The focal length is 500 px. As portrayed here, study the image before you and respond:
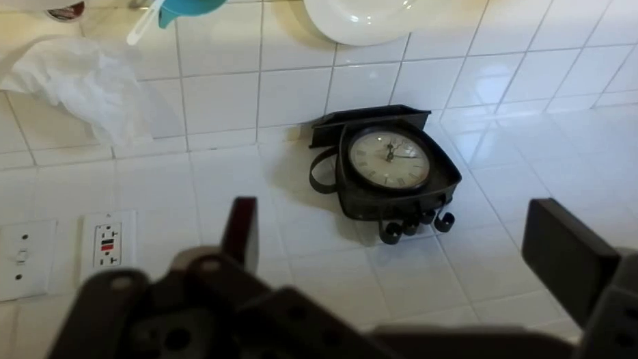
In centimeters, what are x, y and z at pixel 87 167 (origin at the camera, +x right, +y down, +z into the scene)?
(-33.9, -1.7, 72.3)

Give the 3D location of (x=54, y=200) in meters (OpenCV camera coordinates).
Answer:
(-0.363, 0.029, 0.678)

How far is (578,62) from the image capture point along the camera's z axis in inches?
34.26

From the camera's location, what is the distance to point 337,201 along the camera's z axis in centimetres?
74.4

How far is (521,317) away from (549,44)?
1.440 feet

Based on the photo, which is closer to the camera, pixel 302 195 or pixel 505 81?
pixel 302 195

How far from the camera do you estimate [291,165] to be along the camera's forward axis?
778 millimetres

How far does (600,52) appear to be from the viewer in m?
0.867

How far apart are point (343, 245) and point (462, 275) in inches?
6.52

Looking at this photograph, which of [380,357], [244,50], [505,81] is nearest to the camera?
[380,357]

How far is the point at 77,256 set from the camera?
0.622 metres

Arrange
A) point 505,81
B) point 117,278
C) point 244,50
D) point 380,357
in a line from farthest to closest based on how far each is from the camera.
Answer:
point 505,81, point 244,50, point 117,278, point 380,357

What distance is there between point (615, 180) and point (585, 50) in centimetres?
22.3

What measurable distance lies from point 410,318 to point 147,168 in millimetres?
427

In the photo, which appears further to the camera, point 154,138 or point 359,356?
point 154,138

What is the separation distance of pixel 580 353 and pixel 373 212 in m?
0.621

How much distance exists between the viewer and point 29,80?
57.0cm

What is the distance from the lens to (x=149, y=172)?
28.85 inches

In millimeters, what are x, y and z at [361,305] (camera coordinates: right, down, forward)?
(52, 158, 641)

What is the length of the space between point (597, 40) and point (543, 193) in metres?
0.274

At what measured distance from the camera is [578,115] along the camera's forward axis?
958 millimetres

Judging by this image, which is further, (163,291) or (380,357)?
(163,291)

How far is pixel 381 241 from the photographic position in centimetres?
71.0
